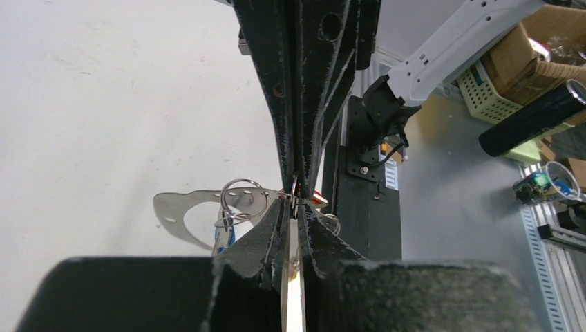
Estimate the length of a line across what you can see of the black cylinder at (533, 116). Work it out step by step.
Actual span ≈ 6.8 cm
Endpoints: (526, 105), (543, 132)
Span in pixels = √((543 - 526)² + (132 - 105)²) = 32 px
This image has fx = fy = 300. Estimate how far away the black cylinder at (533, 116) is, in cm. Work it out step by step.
Depth = focal length × actual span / span in pixels = 300 × 6.8 / 32 = 63.8 cm
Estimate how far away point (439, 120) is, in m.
0.73
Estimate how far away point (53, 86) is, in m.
0.44
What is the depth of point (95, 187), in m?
0.40
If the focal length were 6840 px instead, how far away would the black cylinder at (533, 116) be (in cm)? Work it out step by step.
Depth = focal length × actual span / span in pixels = 6840 × 6.8 / 32 = 1453.5 cm
